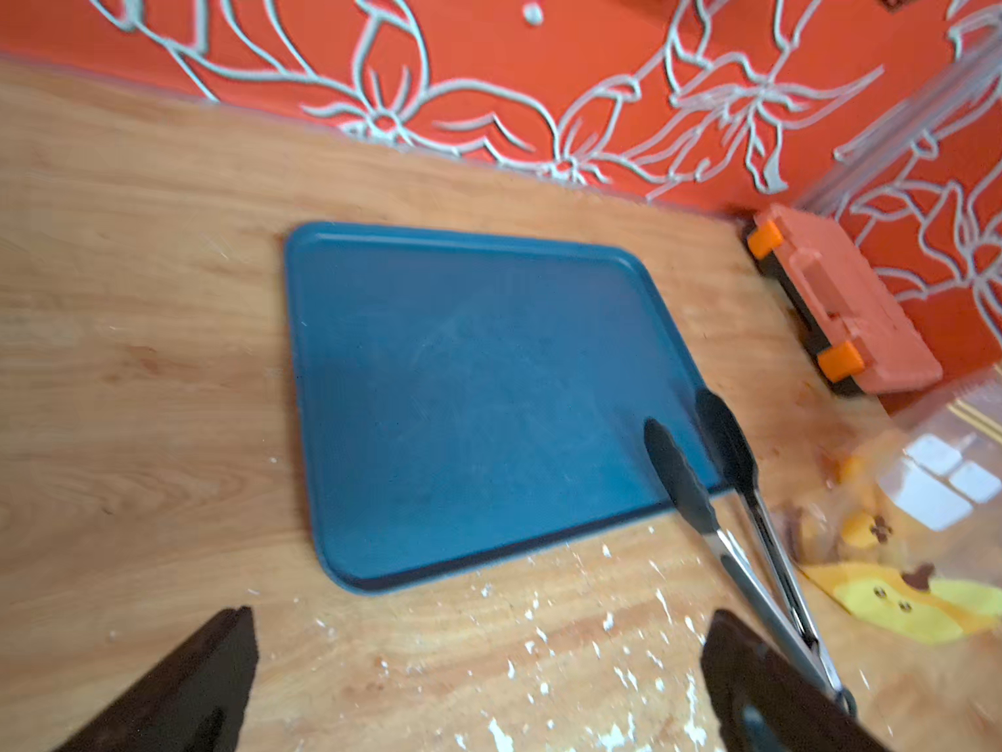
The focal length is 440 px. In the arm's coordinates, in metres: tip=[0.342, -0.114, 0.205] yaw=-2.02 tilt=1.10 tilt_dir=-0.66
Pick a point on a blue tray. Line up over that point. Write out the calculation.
Blue tray: pixel (487, 357)
Spot straight below the gripper: (355, 670)
Error right in the picture ≈ 0.077 m
Error up in the picture ≈ 0.209 m
Picture right, in the arm's axes = (cos(yaw), sin(yaw)) = (cos(-2.02), sin(-2.02)) = (-0.434, -0.901)
Picture up, in the arm's axes = (-sin(yaw), cos(yaw)) = (0.901, -0.434)
Move = error right × picture right + error up × picture up = 0.077 × (-0.434, -0.901) + 0.209 × (0.901, -0.434) = (0.155, -0.160) m
Target = tip + move = (0.342, -0.114) + (0.155, -0.160) = (0.497, -0.274) m
Length of the move = √(0.155² + (-0.160)²) = 0.223 m
Lined up to begin with (within 0.02 m)? 0.223 ≥ 0.02, so no
